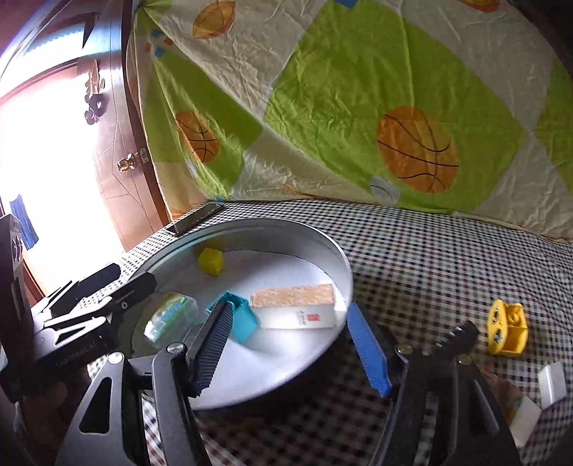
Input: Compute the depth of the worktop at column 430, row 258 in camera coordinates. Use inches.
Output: ~10.8in
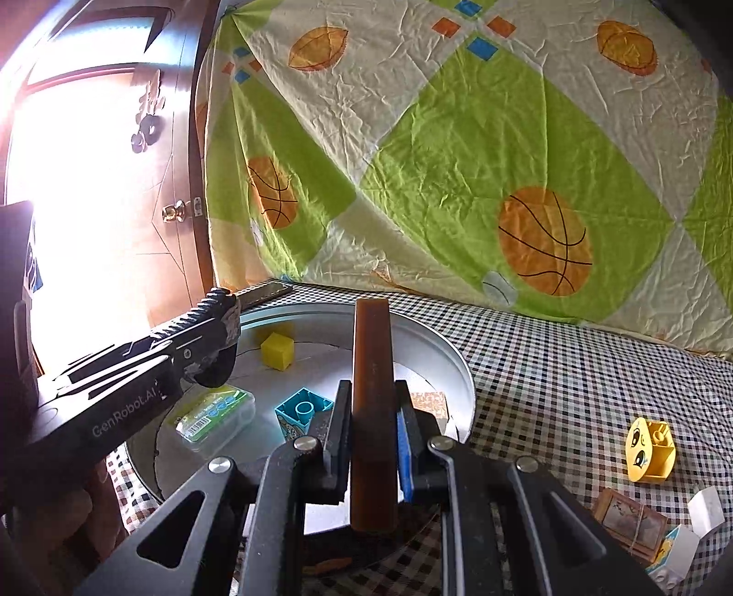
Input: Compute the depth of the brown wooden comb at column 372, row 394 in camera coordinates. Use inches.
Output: ~4.0in
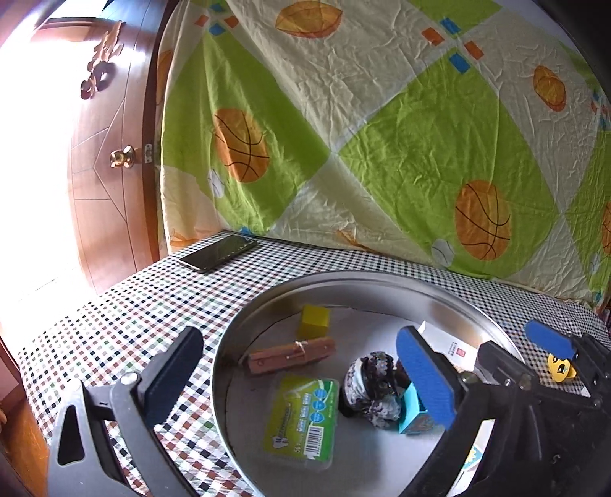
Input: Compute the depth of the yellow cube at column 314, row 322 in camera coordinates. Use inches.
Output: ~8.9in
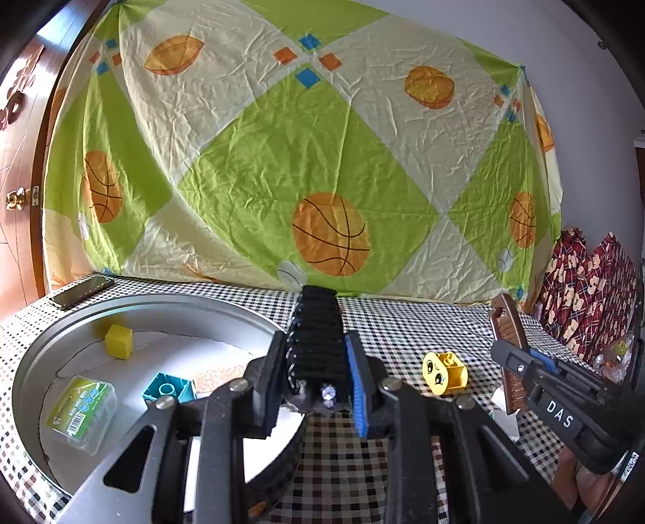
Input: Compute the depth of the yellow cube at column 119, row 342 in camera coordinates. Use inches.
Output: ~7.9in
